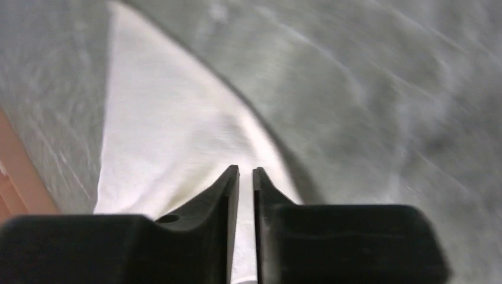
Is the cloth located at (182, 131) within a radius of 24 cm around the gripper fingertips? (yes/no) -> yes
